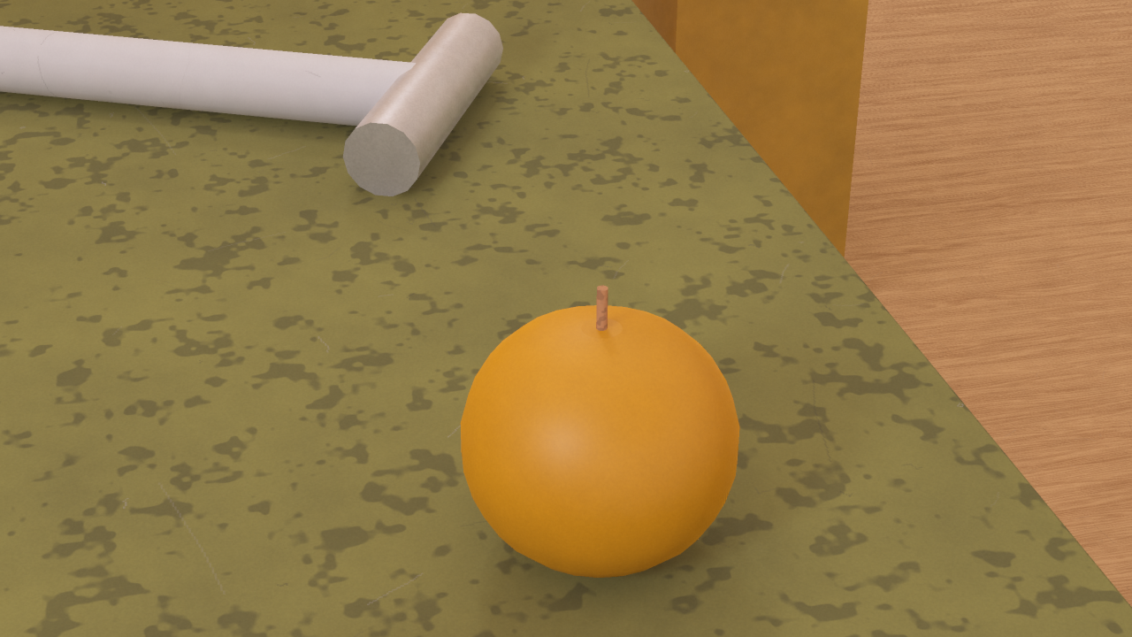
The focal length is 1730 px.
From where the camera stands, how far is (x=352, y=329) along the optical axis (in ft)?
1.66

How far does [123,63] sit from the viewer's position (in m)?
0.63

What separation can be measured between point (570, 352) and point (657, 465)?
0.03m

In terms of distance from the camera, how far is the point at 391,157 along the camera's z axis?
57.7 cm

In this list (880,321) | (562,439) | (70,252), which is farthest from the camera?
(70,252)

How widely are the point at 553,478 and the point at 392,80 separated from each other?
0.908 feet

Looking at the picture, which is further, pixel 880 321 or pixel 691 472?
pixel 880 321

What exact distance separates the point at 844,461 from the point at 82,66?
0.34 meters

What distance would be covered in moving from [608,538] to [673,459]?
0.88 inches

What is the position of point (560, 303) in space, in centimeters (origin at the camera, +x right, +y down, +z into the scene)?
(-0.2, -0.4, 52.0)

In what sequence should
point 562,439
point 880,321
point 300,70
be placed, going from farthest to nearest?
point 300,70 > point 880,321 > point 562,439

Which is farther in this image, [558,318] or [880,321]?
[880,321]

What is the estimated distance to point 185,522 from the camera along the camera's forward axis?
42.3 centimetres

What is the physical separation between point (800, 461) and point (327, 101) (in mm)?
253

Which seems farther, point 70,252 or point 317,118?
point 317,118

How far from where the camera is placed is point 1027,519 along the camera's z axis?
42.6 cm

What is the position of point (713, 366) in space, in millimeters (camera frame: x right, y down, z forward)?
(33, 11, 394)

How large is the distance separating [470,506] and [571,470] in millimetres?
65

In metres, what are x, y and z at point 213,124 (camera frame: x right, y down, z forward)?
(-0.129, -0.071, 0.637)

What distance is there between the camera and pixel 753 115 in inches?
73.19

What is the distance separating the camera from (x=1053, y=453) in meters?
1.76

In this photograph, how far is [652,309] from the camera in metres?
0.52

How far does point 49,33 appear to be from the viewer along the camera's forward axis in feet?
2.12
